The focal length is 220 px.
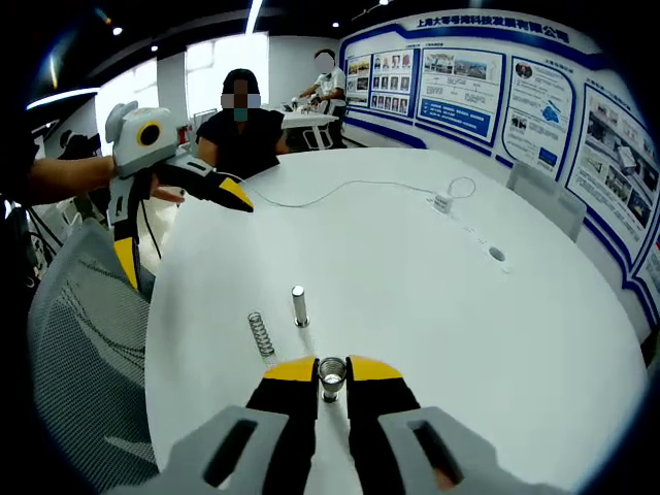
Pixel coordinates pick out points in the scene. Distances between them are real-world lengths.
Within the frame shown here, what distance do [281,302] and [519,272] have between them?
428 mm

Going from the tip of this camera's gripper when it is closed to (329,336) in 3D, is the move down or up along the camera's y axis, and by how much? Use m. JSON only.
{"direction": "down", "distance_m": 0.027}

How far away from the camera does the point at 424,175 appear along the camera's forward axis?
629 mm

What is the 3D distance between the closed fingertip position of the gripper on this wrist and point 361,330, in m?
0.11

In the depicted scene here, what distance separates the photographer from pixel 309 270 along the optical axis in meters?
0.30

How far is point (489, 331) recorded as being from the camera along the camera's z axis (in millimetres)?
222

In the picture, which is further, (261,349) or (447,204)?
(447,204)

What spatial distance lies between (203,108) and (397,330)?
4.80 meters

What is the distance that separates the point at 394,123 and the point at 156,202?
11.887ft

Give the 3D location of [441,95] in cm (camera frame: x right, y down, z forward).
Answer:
(124.6, -184.3, 177.7)

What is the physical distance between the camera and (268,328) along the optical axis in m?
0.23

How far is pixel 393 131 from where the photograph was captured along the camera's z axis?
112.15 inches

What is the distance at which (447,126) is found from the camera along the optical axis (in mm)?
1937

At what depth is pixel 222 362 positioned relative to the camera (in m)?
0.19

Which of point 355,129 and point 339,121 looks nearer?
point 339,121

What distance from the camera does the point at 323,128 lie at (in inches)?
84.08

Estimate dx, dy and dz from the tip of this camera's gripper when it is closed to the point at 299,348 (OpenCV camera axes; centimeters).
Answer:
(-4.0, 3.7, 8.8)

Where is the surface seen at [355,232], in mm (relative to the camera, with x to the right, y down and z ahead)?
(36, -38, 372)

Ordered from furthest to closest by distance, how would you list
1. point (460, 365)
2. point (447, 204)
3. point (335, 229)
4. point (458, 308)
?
point (447, 204) > point (335, 229) > point (458, 308) > point (460, 365)

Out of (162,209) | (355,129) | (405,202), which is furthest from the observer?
(355,129)

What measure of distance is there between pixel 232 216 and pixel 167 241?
150 mm

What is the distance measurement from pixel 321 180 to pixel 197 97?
4.46 metres

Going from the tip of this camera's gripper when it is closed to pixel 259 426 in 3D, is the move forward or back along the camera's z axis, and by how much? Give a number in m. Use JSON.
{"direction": "back", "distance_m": 0.080}

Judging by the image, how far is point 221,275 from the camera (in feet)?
0.93

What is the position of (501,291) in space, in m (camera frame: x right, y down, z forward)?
(0.273, 0.060, 0.274)

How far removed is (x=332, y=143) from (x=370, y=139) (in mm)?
1488
